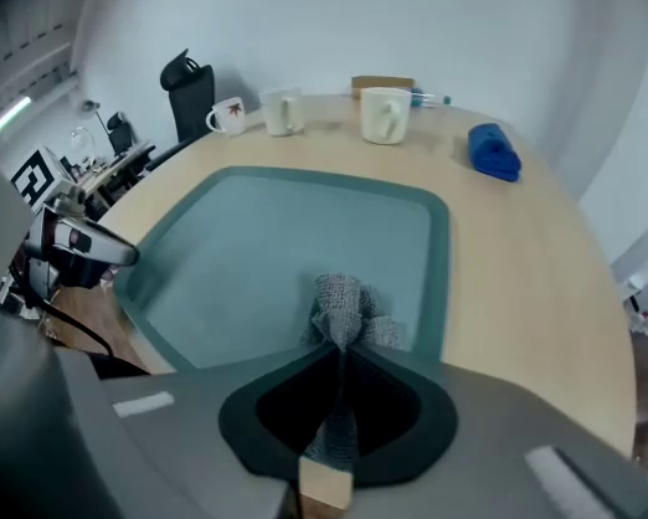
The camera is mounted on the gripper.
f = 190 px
### Could you estimate how far the cloth at (346,304) is from the camera (metres)? Roughly is fine.
0.11m

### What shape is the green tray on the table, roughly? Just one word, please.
Rectangular

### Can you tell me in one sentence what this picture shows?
A robot gripper holds a grey cloth over a green tray on a light wooden table, with white mugs and a rolled blue cloth near the far edge.

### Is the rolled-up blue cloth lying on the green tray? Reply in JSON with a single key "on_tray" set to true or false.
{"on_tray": false}

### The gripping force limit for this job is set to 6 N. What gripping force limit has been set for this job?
The gripping force limit is set to 6 N.

